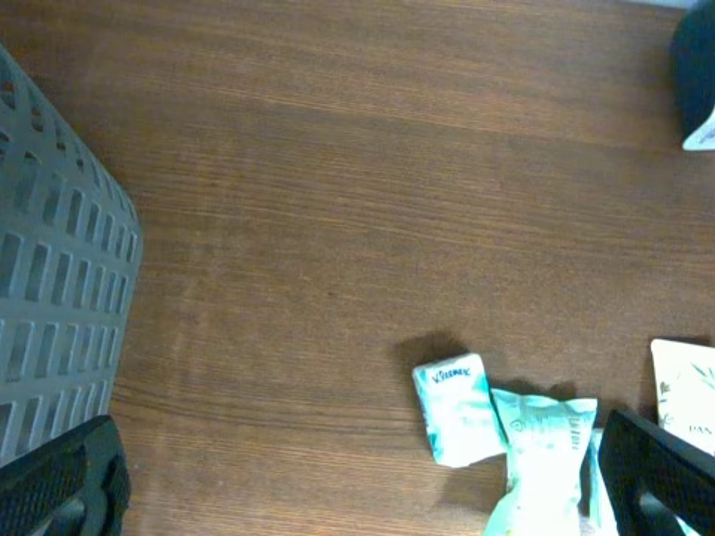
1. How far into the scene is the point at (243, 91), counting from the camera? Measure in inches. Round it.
17
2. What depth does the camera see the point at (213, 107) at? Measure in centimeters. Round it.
42
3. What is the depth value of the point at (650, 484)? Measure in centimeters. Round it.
7
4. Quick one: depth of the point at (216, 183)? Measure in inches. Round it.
16
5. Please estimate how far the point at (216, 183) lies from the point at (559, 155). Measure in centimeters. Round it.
30
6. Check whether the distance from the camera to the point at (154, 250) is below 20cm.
no
